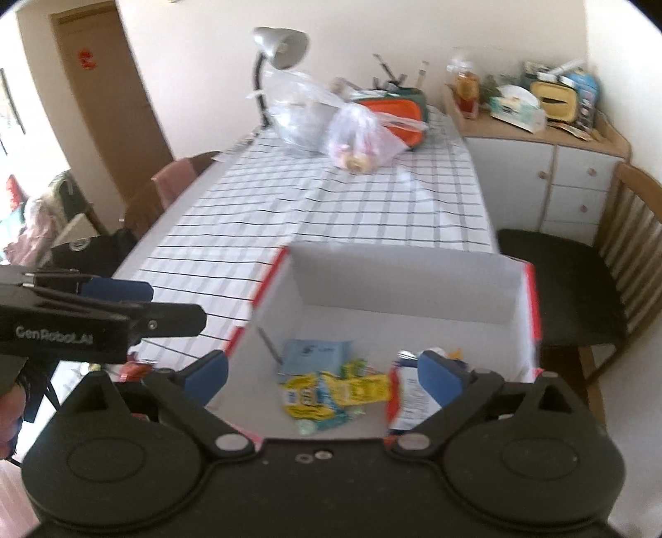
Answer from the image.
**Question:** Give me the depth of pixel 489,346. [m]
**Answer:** I'd estimate 0.324 m.

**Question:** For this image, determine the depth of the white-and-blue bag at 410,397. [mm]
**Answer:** 242 mm or so.

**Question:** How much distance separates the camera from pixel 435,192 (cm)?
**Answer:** Around 56.4 cm.

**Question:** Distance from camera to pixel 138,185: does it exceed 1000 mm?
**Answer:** Yes.

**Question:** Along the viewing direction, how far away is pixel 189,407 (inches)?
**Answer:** Looks like 2.6 in.

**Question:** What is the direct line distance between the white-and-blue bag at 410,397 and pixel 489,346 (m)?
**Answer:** It's about 0.149 m.

